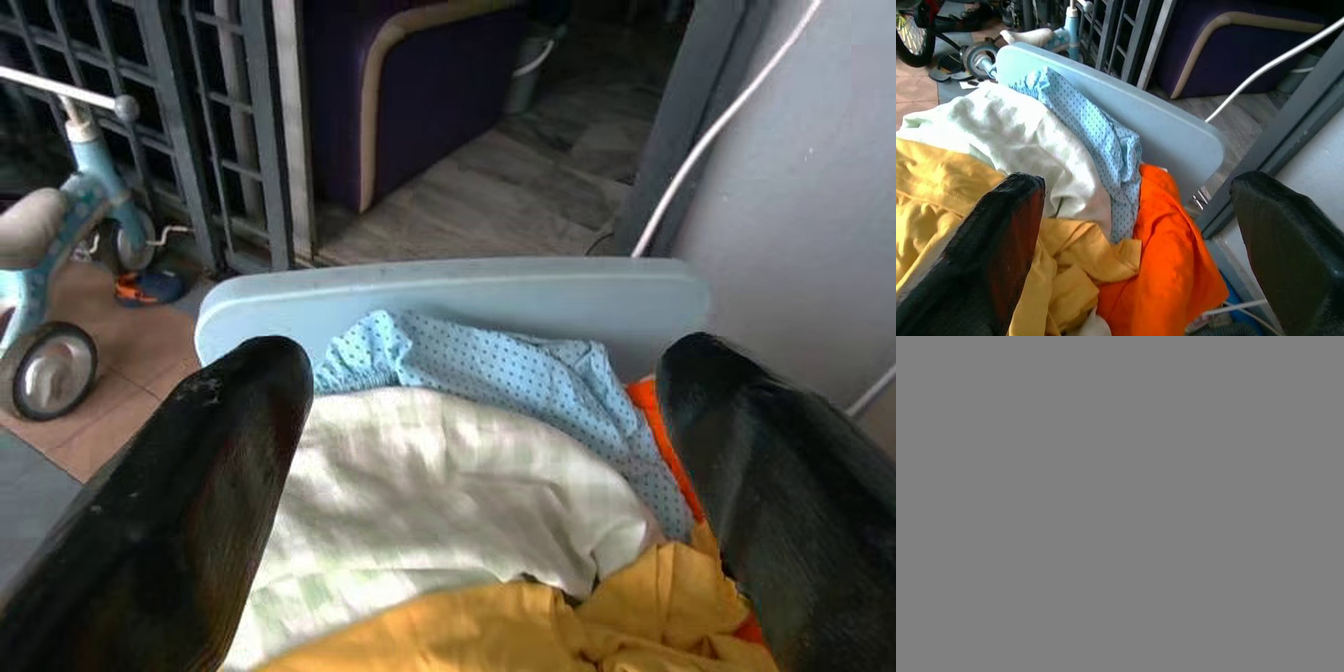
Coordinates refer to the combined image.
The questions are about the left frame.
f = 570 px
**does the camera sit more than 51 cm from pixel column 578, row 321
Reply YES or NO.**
NO

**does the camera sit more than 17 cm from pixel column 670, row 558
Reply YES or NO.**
YES

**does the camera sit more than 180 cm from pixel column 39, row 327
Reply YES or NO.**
NO

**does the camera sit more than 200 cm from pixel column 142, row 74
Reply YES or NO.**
NO

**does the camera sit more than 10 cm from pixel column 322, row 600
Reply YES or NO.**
YES

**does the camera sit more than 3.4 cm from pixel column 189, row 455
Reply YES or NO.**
YES

